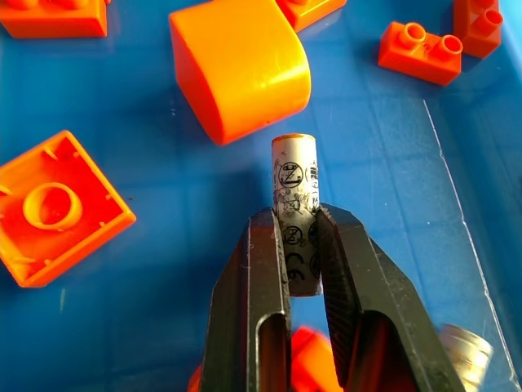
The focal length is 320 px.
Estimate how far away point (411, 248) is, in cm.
12.5
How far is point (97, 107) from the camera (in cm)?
12.2
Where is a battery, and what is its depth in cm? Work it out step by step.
Position in the image: (294, 196)
Opposite edges: (294, 134), (299, 296)
Apparent size = √((299 − 294)² + (296 − 134)²) = 162 px
Physical size ≈ 4.7 cm
Depth = focal length × physical size ÷ apparent size = 320 × 4.7 ÷ 162 = 9.3 cm
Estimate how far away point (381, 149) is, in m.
0.14
